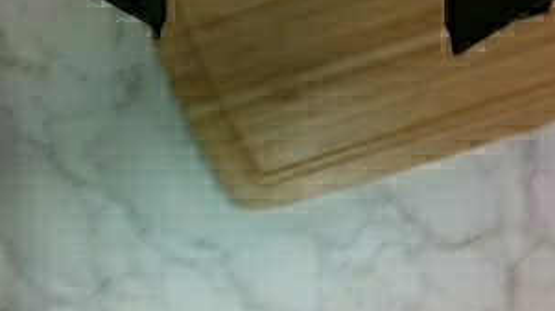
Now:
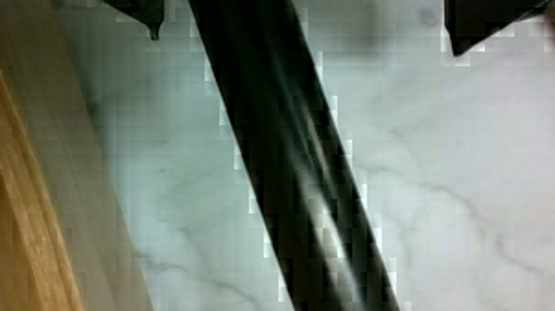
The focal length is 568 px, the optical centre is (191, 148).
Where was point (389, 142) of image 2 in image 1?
[90, 169]
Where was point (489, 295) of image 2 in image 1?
[130, 261]
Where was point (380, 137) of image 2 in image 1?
[86, 166]
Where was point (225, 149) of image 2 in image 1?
[3, 162]
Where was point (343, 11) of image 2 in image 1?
[77, 96]
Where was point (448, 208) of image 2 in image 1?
[116, 210]
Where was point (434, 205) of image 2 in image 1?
[108, 207]
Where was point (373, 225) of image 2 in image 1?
[74, 214]
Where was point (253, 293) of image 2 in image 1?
[4, 242]
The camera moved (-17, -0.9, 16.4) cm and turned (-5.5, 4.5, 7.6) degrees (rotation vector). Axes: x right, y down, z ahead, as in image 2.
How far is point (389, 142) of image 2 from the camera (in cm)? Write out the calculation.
Same point in image 1: (90, 169)
Lens distortion: small
Corrected for the turn = (90, 169) rotated by (5.5, -4.5, -7.6) degrees = (43, 131)
Parallax in x = 43 − 389 = -346 px
Pixels from centre = 43 − 191 = -148 px
Depth = (focal length × move right − pixels from centre × move ahead) ÷ parallax = (568 × (-17) − (-148) × 16.4) ÷ (-346) = (-9656 − (-2427.2)) ÷ (-346) = -7228.8 ÷ (-346) = 20.9 cm
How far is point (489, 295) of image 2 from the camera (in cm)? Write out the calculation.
Same point in image 1: (130, 261)
Lens distortion: small
Corrected for the turn = (130, 261) rotated by (5.5, -4.5, -7.6) degrees = (98, 216)
Parallax in x = 98 − 489 = -391 px
Pixels from centre = 98 − 191 = -93 px
Depth = (focal length × move right − pixels from centre × move ahead) ÷ parallax = (568 × (-17) − (-93) × 16.4) ÷ (-391) = (-9656 − (-1525.2)) ÷ (-391) = -8130.8 ÷ (-391) = 20.8 cm
